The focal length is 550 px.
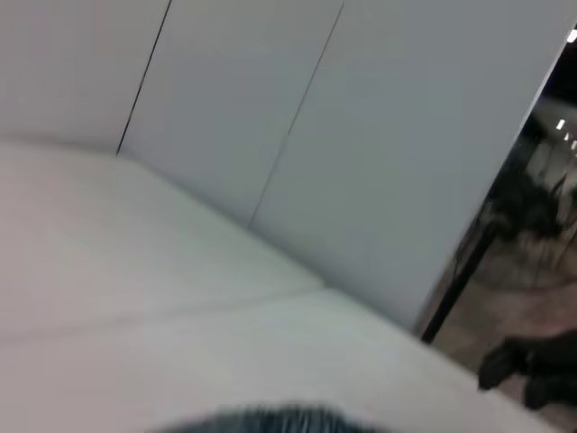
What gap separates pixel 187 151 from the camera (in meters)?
1.049

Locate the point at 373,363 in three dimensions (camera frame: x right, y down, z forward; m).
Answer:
(0.112, 0.177, 0.677)

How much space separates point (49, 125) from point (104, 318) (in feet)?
1.784

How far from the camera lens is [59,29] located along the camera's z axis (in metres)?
0.880

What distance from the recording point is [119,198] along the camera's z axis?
0.879m

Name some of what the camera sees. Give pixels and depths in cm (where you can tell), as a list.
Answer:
- shorts (261, 420)
- panelled wall (361, 135): 90.2 cm

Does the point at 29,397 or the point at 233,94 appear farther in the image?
the point at 233,94

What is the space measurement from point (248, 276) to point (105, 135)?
45.4cm

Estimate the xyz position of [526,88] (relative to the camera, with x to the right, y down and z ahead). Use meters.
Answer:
(0.349, -0.187, 0.796)

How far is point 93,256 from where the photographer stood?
644 millimetres

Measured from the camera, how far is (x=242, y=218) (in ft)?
3.315

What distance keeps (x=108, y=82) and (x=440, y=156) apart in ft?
1.938

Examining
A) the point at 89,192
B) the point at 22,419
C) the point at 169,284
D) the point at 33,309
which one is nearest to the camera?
the point at 22,419

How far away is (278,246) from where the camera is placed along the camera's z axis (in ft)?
3.212

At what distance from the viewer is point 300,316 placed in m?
0.723

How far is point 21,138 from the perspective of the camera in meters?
0.927

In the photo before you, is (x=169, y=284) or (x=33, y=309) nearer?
(x=33, y=309)

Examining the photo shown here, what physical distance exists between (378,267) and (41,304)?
54.8 centimetres
